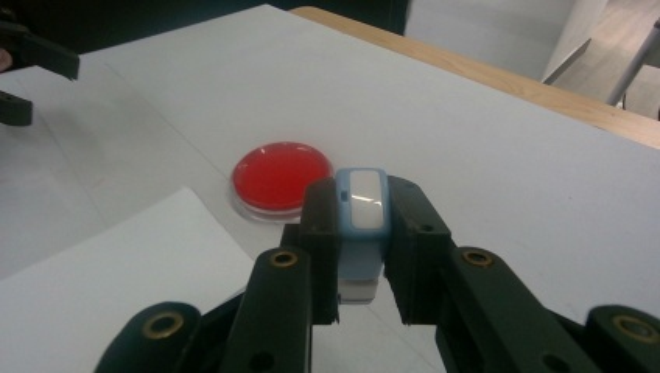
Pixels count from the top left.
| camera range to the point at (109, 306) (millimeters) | 201 |
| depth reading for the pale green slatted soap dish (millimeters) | not in the image |
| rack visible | NO |
